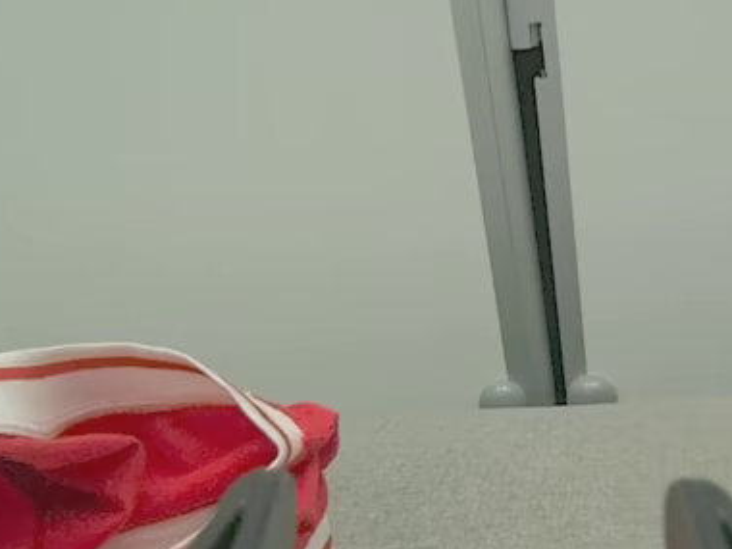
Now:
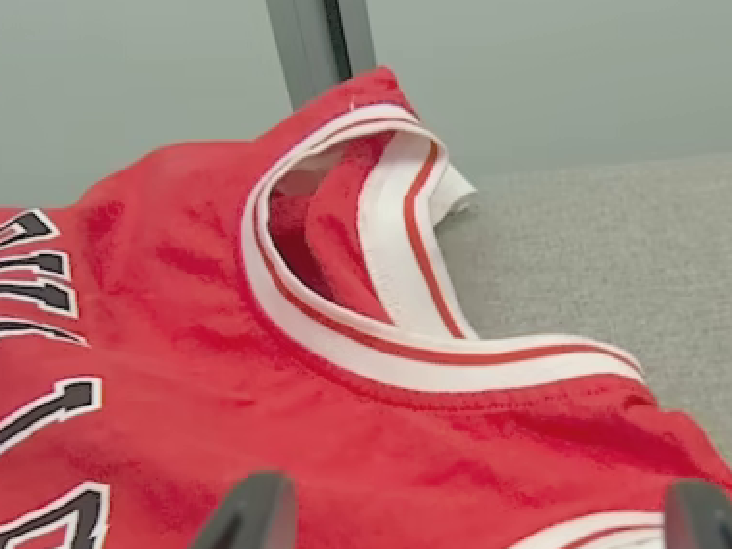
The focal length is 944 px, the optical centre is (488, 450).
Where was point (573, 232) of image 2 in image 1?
out of view
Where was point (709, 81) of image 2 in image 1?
out of view
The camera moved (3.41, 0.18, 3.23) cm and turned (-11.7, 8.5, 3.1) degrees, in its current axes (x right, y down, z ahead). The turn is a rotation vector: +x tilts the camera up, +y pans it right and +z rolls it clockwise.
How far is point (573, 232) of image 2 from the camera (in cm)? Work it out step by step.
Match in image 1: out of view, so can't triangulate
Estimated depth ≈ 34.5 cm
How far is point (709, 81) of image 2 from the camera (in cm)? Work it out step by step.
Match in image 1: out of view, so can't triangulate
Estimated depth ≈ 63.8 cm
